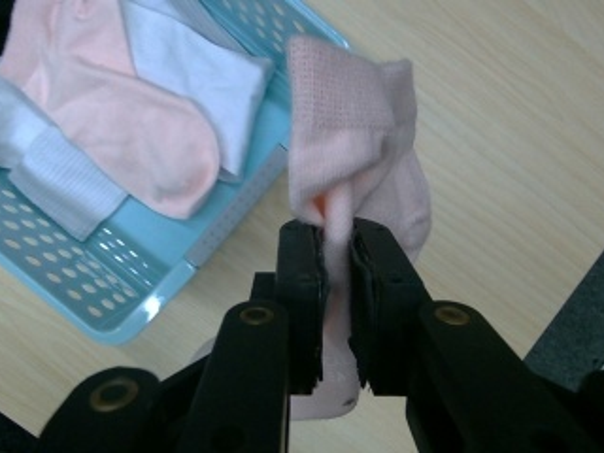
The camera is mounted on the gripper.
### How much farther from the camera is the spot at (140,359) than the spot at (299,238)?
1: 20 centimeters 2: 35 centimeters 3: 12 centimeters
1

### Please report the distance between the lens and the spot at (138,274).
1: 58 centimeters 2: 29 centimeters 3: 117 centimeters 4: 15 centimeters
2

### How far is the spot at (255,68) from me, looking through this camera?
1: 7 centimeters 2: 4 centimeters 3: 27 centimeters 4: 14 centimeters
3

### Report the depth value at the spot at (170,114).
1: 41 centimeters 2: 26 centimeters 3: 17 centimeters 4: 11 centimeters
2

